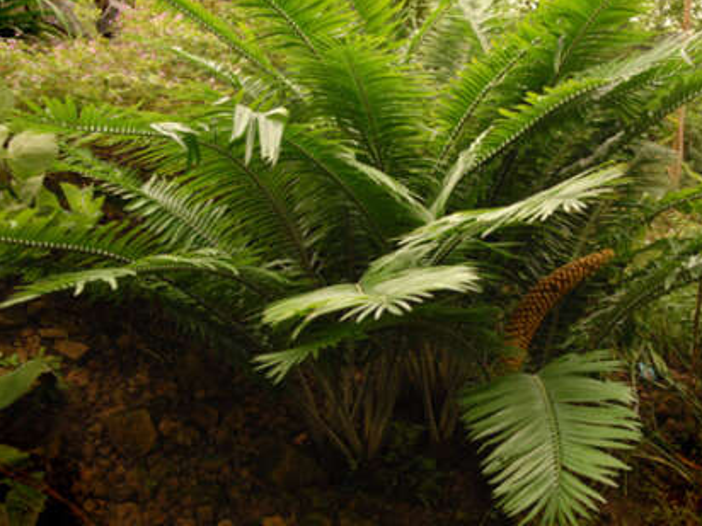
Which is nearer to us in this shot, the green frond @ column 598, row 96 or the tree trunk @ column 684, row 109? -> the green frond
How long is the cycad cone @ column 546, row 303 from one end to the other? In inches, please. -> 16.6 inches
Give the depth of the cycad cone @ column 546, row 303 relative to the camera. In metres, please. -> 1.969 metres
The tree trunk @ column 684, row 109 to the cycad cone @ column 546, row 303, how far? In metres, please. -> 2.818 metres
